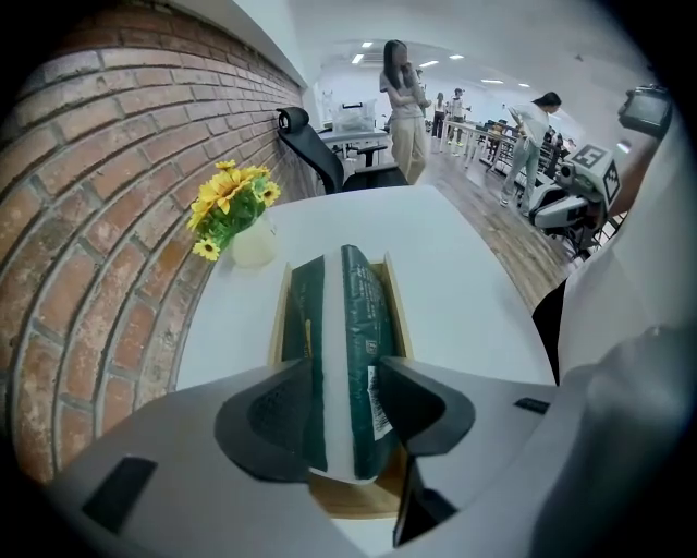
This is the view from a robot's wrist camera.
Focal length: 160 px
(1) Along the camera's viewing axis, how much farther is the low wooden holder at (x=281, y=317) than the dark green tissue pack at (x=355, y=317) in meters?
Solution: approximately 0.03 metres
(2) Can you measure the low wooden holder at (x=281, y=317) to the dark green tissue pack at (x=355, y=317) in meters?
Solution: approximately 0.07 metres
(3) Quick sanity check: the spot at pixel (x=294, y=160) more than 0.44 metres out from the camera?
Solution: yes
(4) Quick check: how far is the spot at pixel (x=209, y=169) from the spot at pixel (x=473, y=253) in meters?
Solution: approximately 0.64 metres
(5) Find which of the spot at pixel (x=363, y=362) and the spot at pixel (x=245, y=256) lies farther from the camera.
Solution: the spot at pixel (x=245, y=256)
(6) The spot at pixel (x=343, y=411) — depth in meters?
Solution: approximately 0.08 metres
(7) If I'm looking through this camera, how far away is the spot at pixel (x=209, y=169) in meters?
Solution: approximately 0.30 metres
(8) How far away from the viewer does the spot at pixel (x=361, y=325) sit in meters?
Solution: approximately 0.10 metres
